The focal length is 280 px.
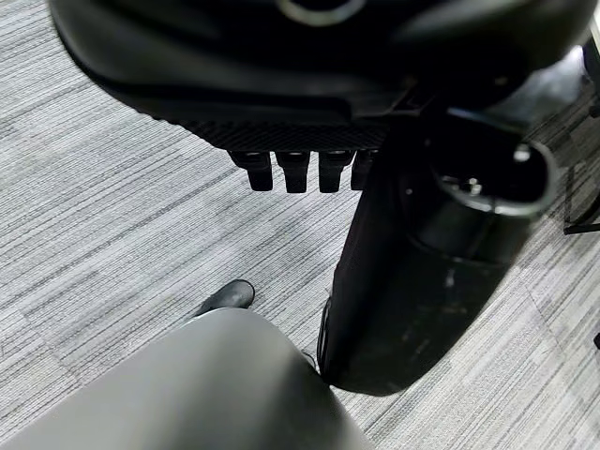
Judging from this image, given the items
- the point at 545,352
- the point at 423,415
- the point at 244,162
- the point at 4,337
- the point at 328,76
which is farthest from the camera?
the point at 545,352

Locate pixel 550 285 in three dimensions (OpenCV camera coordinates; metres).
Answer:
(0.706, 0.146, 0.850)

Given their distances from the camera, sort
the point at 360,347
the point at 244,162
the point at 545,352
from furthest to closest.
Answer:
the point at 545,352, the point at 244,162, the point at 360,347

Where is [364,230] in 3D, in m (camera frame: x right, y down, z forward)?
(0.011, -0.001, 0.064)

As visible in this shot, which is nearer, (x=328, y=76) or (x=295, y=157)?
(x=328, y=76)

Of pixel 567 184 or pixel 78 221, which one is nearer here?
pixel 78 221

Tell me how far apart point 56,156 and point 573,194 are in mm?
1370

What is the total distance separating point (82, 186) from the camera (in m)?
0.55

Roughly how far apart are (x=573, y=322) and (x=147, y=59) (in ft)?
3.90

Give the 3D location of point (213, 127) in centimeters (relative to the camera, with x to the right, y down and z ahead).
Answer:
(-2.6, -2.8, 7.5)

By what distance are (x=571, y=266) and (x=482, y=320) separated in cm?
38.8

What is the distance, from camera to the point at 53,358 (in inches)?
19.95

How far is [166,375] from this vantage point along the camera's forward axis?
0.06m

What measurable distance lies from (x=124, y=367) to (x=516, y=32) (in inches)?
3.88

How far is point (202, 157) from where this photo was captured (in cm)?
61.2

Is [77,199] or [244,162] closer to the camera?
[244,162]

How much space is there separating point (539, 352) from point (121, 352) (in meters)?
1.05

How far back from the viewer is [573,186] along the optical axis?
91.6cm

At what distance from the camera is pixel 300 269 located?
0.65m

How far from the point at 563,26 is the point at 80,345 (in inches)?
27.78

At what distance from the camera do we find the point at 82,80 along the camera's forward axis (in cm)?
56.0

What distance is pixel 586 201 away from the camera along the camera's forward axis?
0.93 metres

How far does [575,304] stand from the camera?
0.87 metres
